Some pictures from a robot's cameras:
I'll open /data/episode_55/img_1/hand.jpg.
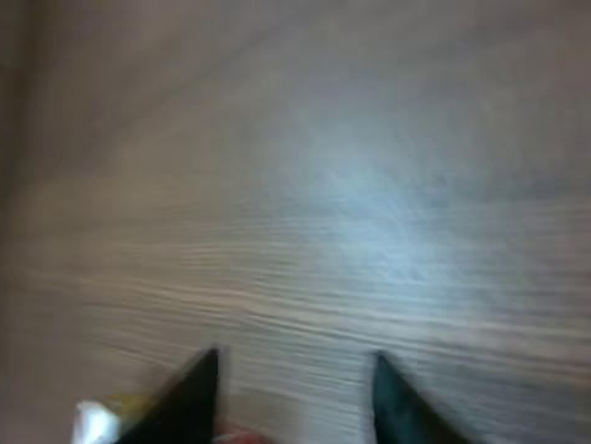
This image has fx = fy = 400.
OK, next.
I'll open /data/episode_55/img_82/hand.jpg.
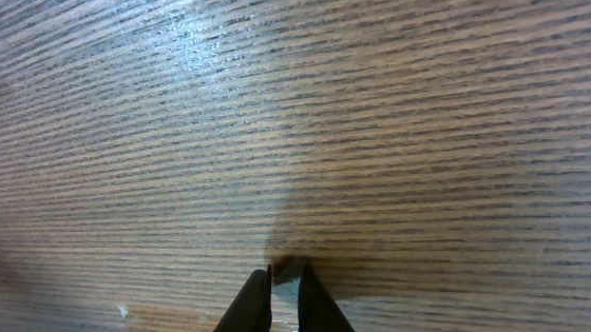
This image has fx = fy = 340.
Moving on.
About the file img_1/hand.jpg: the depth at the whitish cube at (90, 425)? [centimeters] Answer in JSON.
{"estimate_cm": 20.2}
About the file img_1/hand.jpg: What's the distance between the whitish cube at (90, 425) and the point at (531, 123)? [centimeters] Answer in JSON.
{"estimate_cm": 23.5}
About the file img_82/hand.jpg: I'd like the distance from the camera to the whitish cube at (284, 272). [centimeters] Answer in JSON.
{"estimate_cm": 9.9}
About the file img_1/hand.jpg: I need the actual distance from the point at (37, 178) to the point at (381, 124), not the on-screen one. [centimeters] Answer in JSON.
{"estimate_cm": 38.5}
